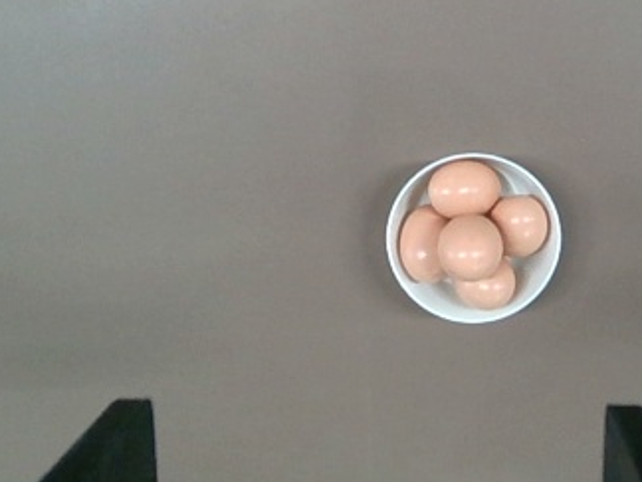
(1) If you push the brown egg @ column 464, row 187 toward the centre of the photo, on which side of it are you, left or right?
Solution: right
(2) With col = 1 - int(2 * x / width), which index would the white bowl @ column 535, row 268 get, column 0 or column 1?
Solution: column 0
